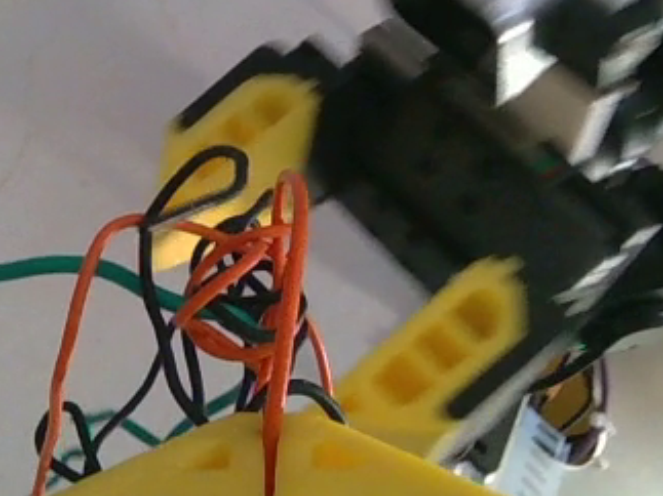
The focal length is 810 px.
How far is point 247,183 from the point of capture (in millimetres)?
218

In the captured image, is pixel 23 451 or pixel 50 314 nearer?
pixel 23 451

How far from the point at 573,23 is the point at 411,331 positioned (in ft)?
0.26

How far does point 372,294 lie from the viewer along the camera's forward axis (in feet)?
1.62

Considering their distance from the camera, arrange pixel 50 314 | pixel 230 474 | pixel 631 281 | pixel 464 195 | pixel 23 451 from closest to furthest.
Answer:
pixel 230 474, pixel 464 195, pixel 23 451, pixel 50 314, pixel 631 281

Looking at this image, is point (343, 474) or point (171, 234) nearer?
point (343, 474)

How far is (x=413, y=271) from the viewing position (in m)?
0.25

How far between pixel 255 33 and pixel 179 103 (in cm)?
9.8

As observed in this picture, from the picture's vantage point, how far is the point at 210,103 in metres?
0.22

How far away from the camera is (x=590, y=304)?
0.682 feet

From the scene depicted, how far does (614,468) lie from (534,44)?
0.46 meters

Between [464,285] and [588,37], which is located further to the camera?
[464,285]

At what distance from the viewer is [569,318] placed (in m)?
0.20

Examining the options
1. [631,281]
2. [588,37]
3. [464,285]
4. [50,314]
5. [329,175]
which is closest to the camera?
[588,37]

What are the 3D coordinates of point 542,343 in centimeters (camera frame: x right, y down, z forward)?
(4.8, 2.1, 19.4)

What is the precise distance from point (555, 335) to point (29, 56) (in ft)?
1.08

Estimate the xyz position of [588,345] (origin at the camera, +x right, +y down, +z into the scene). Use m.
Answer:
(0.140, 0.052, 0.465)

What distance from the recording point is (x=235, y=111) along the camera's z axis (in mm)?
220

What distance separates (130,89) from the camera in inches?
17.54

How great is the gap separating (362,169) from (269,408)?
163 millimetres

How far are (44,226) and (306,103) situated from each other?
0.21 m

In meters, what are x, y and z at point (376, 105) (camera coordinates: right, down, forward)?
(0.013, -0.042, 0.235)

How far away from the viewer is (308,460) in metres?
0.08
